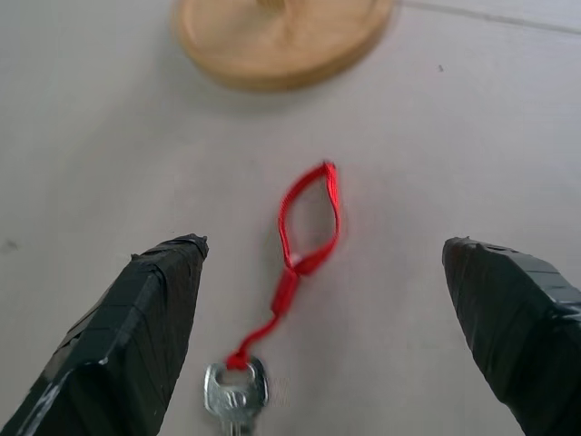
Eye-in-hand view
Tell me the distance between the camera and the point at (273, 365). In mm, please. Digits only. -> 144
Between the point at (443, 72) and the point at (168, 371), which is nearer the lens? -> point at (168, 371)
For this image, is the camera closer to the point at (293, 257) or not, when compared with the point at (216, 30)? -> yes
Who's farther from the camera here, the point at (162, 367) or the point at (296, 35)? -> point at (296, 35)
